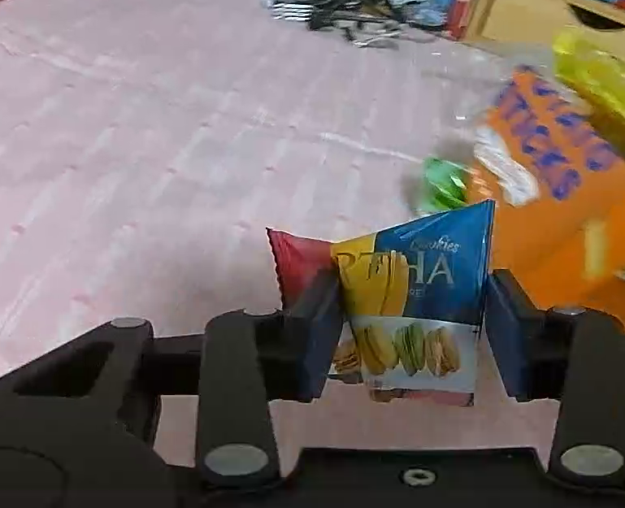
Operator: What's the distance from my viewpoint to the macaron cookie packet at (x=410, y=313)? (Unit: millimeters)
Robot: The macaron cookie packet at (x=410, y=313) sits about 137 millimeters away.
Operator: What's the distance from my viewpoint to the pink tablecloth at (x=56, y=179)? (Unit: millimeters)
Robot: The pink tablecloth at (x=56, y=179) sits about 265 millimeters away.
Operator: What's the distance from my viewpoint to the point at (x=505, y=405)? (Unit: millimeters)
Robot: The point at (x=505, y=405) sits about 228 millimeters away.
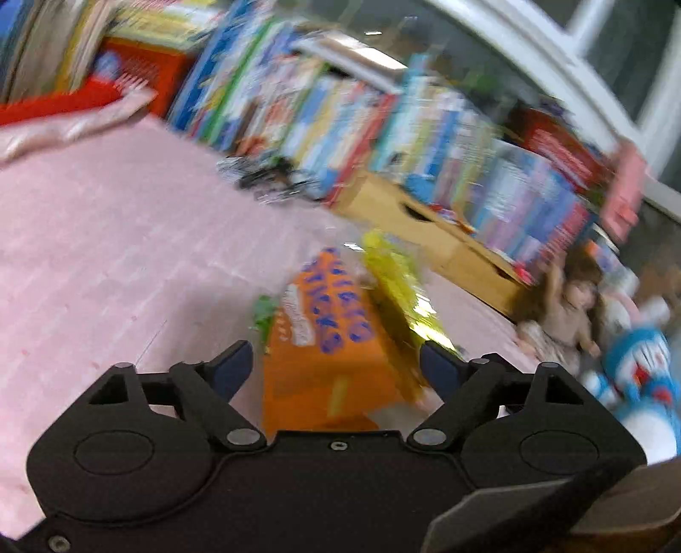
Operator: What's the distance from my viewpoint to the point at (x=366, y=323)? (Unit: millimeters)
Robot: The point at (x=366, y=323) sits about 165 millimeters away.
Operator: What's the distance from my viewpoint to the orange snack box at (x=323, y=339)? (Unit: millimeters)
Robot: The orange snack box at (x=323, y=339) sits about 172 millimeters away.
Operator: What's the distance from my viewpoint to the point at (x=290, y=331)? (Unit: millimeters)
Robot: The point at (x=290, y=331) sits about 187 millimeters away.
